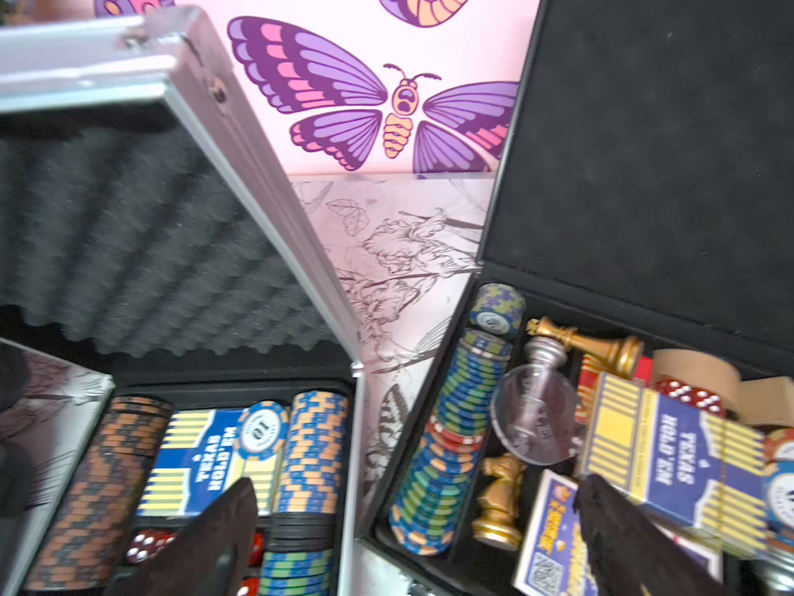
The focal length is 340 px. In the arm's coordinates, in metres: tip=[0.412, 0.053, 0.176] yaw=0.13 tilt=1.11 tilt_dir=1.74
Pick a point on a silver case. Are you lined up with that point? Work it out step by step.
Silver case: at (68, 74)
Going straight down, the gripper lands at: (437, 541)
Gap right in the picture: about -0.082 m
Gap up in the picture: about 0.076 m
Picture right, in the arm's axes = (cos(yaw), sin(yaw)) = (cos(0.13), sin(0.13)) = (0.992, 0.130)
Picture up, in the arm's axes = (-sin(yaw), cos(yaw)) = (-0.130, 0.992)
Move = gap right * picture right + gap up * picture up = -0.082 * (0.992, 0.130) + 0.076 * (-0.130, 0.992) = (-0.091, 0.065) m
New position = tip + move = (0.412, 0.053) + (-0.091, 0.065) = (0.321, 0.118) m
Length of the move = sqrt((-0.091)^2 + 0.065^2) = 0.112 m
Lined up (within 0.02 m)? 0.112 >= 0.02, so no
